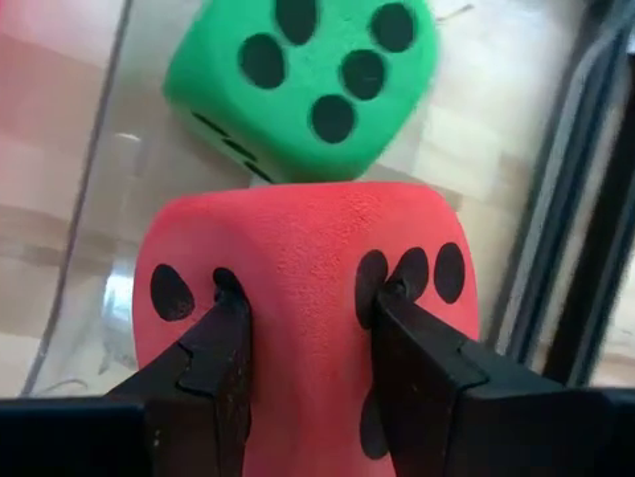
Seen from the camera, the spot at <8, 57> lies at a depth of 176 millimeters.
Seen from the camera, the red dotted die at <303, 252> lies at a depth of 90 millimeters.
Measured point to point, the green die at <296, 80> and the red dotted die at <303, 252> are 71 millimeters apart.
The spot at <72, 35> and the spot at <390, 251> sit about 180 millimeters from each other.
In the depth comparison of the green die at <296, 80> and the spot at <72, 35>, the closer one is the green die at <296, 80>.
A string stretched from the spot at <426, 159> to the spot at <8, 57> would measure 220 millimeters.
